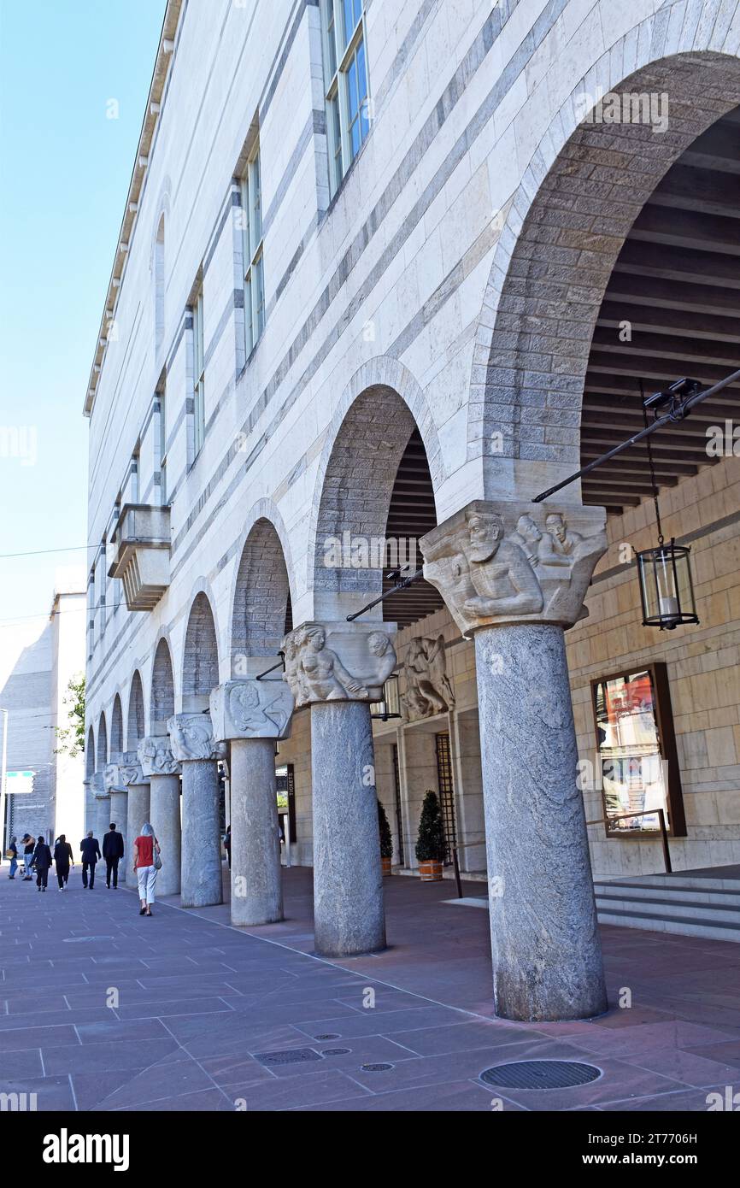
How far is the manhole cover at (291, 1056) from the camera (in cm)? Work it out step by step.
Opposite edges: (258, 1061), (319, 1054)
Real size ≈ 34.3 cm
Size in the image = sqrt((319 - 258)^2 + (1061 - 1054)^2) = 61 px
Focal length ≈ 1030 px
Distance = focal length * real size / size in the image = 1030 * 34.3 / 61 = 579.2 cm
